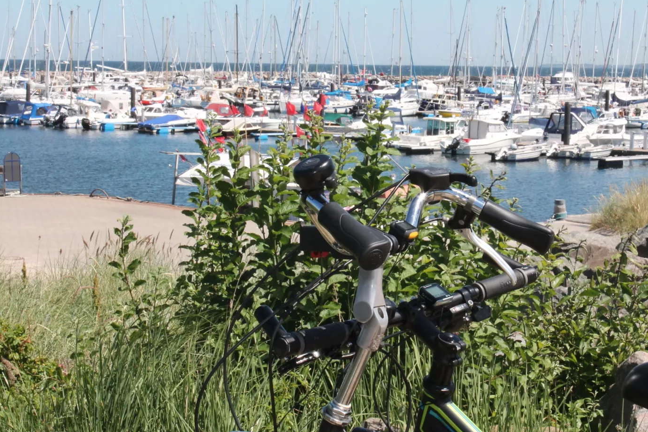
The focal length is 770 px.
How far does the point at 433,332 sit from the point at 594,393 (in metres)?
2.83

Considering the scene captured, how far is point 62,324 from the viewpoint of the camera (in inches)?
230

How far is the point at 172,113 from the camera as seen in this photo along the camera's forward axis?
216 feet

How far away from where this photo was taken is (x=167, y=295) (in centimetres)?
495

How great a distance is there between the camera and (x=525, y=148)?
46152 millimetres

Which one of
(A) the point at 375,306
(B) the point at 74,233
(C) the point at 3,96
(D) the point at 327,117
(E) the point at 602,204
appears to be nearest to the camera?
(A) the point at 375,306

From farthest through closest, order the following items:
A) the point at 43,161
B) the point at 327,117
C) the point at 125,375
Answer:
the point at 327,117, the point at 43,161, the point at 125,375

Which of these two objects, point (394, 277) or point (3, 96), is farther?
point (3, 96)

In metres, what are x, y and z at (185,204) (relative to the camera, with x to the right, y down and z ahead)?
(-5.20, -0.43, 29.14)

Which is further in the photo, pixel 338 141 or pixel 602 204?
pixel 602 204

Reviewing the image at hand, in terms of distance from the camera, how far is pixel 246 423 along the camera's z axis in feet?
12.5

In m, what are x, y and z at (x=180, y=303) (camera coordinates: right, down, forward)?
(-0.96, 0.59, 5.23)

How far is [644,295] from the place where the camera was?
4.60 m

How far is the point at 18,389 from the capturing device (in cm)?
413

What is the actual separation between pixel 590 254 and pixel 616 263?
556cm

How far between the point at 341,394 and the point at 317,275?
2.62 meters

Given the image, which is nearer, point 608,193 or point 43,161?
point 608,193

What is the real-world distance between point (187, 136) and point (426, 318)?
61.3 metres

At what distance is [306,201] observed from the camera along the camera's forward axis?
202 cm

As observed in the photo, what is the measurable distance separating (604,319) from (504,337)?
2.27 ft

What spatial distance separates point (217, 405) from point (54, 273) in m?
5.30

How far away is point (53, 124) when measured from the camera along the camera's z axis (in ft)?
215

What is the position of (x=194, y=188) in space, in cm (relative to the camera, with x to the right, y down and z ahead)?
(-500, -106, 2993)
